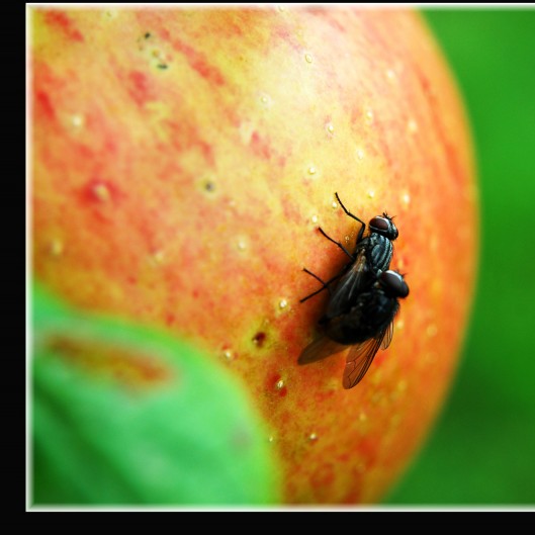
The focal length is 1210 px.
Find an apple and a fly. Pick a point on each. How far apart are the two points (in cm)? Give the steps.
Apple: pixel (251, 200), depth ≈ 6.8 cm
Fly: pixel (360, 300), depth ≈ 7.2 cm
Gap in the image plane ≈ 0.8 cm
Depth gap = 7.2 - 6.8 = 0.4 cm
Distance = √(gap in the image plane² + depth gap²) = √(0.8² + 0.4²) = 0.9 cm
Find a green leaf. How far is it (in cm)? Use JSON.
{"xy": [139, 419], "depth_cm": 6.8}
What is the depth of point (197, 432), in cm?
7.0
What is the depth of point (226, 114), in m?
0.067
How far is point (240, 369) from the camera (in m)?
0.069
